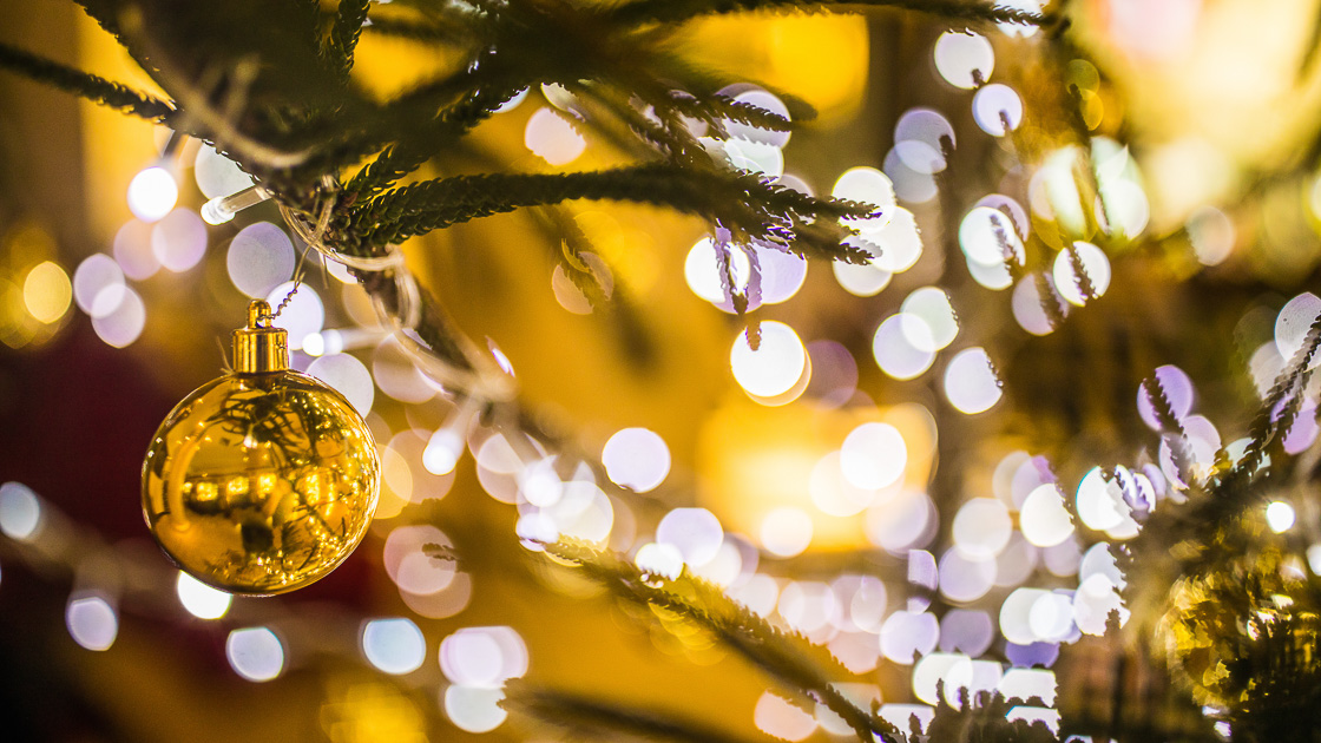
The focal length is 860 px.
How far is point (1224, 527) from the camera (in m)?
0.219
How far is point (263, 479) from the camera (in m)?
0.236
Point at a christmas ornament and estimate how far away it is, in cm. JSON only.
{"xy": [262, 472], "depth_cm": 23.7}
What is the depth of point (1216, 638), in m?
0.210
